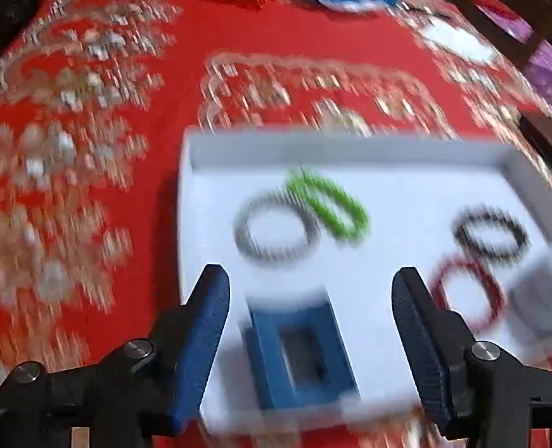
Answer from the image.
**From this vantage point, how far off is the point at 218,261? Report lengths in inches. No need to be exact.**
10 inches

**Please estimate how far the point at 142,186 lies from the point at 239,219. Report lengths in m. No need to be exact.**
0.08 meters

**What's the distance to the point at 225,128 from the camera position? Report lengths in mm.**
347 millimeters

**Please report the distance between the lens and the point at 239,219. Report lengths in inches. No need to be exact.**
11 inches

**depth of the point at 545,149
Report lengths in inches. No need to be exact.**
16 inches

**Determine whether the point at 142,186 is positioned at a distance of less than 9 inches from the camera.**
No

